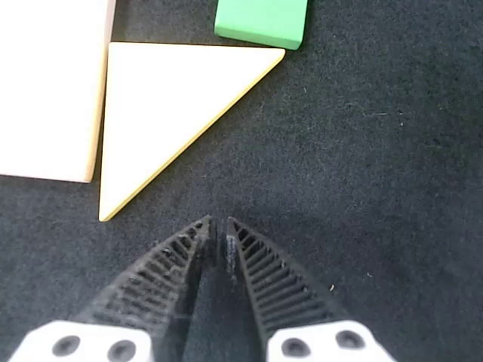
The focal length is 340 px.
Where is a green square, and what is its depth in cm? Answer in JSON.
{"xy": [260, 18], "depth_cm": 13.4}
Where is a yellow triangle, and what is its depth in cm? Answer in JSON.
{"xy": [162, 105], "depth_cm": 12.6}
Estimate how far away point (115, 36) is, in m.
0.138
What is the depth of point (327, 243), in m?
0.131
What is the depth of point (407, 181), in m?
0.134
